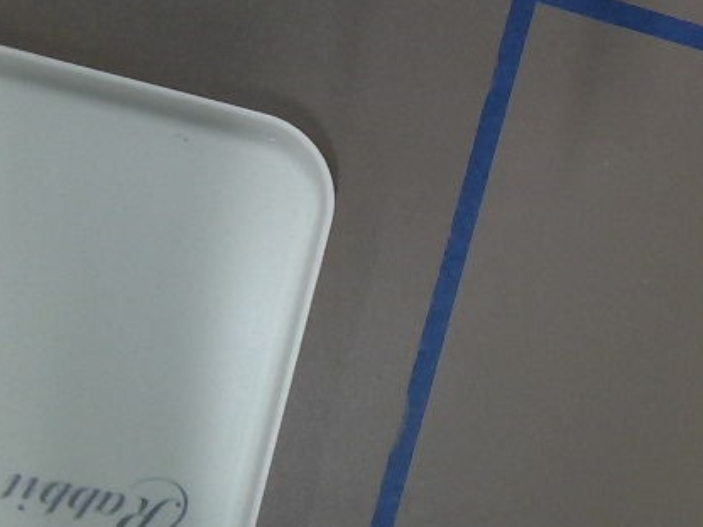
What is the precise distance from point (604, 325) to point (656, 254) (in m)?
0.039

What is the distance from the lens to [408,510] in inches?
13.76

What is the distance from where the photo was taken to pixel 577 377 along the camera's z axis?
1.117ft

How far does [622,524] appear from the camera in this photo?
35.3 cm

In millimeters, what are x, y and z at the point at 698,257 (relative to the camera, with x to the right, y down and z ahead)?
(153, -2, 332)

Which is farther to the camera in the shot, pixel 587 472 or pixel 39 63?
pixel 587 472

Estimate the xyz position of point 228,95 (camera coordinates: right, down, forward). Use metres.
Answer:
(-0.049, -0.068, 0.317)

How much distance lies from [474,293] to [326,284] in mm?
63

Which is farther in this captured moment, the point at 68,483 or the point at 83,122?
the point at 68,483

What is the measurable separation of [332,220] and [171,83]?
3.32 inches

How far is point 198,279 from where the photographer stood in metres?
0.327

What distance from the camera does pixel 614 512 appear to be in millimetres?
352

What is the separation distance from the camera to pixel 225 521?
13.60 inches

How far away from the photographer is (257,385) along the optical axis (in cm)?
33.5

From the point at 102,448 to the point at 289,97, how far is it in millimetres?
164

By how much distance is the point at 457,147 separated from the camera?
0.322 m

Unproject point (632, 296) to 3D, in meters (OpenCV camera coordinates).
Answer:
(0.124, 0.015, 0.335)

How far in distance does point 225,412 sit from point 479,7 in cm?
19.9

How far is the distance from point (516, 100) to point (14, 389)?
9.32 inches

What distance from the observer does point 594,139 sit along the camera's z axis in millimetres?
322

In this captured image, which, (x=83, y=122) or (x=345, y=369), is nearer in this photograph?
(x=83, y=122)
